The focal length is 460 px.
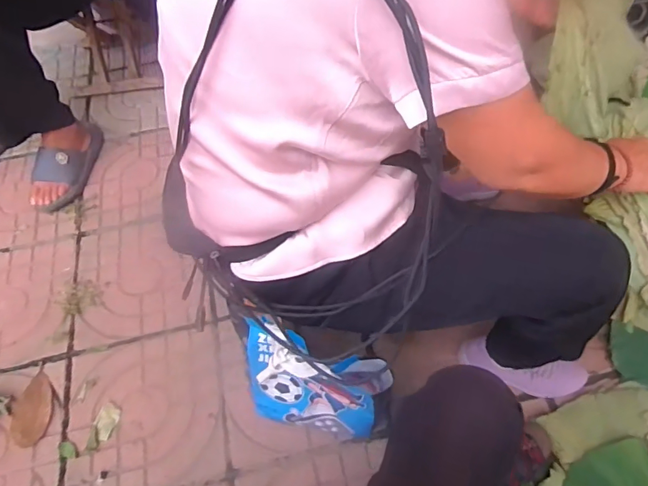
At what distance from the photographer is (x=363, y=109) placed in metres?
0.440

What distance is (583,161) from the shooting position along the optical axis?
49.9cm

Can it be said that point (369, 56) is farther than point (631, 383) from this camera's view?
No

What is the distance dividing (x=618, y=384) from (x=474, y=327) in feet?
0.954

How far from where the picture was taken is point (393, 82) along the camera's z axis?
40.6cm

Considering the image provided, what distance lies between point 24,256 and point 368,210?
3.252ft

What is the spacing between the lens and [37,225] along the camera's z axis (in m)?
1.184

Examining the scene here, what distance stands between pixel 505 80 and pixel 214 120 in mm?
268

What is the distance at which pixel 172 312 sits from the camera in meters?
1.020

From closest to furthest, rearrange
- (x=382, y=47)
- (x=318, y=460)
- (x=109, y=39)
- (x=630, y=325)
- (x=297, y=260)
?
(x=382, y=47) → (x=297, y=260) → (x=630, y=325) → (x=318, y=460) → (x=109, y=39)

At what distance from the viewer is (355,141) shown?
18.55 inches

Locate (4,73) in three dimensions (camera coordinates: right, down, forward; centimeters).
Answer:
(-78.1, -41.5, 115.1)

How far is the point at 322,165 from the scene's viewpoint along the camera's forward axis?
1.645 ft

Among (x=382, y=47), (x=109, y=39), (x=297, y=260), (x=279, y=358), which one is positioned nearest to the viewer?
(x=382, y=47)

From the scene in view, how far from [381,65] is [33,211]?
1126 millimetres

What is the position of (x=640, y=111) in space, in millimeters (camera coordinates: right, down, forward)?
(558, -232, 789)

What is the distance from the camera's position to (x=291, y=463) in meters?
0.832

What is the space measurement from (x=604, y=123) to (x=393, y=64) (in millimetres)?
561

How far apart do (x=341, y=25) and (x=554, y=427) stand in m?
0.784

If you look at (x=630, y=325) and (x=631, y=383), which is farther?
(x=631, y=383)

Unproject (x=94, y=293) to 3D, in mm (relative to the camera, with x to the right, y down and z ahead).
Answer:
(-517, 115, 1053)

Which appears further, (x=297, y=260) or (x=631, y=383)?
(x=631, y=383)

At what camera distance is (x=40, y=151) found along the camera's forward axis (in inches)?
47.17
